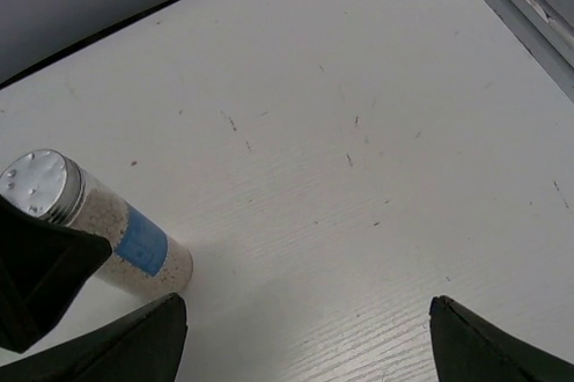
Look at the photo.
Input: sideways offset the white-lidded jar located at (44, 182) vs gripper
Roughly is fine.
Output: 7 inches to the left
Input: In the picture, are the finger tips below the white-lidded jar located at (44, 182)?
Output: yes
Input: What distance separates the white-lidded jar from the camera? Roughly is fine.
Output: 11 inches
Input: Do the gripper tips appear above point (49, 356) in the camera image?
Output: yes
